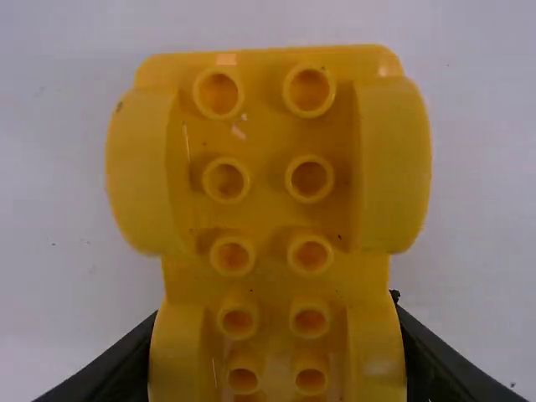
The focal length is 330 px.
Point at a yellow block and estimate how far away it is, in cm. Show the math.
Location: (269, 171)
Edges: (117, 223), (422, 223)
Span in the image = 422 − 117 = 305 px
Physical span ≈ 5.6 cm
Distance from the camera = focal length × physical span / span in the image = 330 × 5.6 / 305 = 6.1 cm
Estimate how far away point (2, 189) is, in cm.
12.2
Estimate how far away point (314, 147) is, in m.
0.065
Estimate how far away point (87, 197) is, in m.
0.121
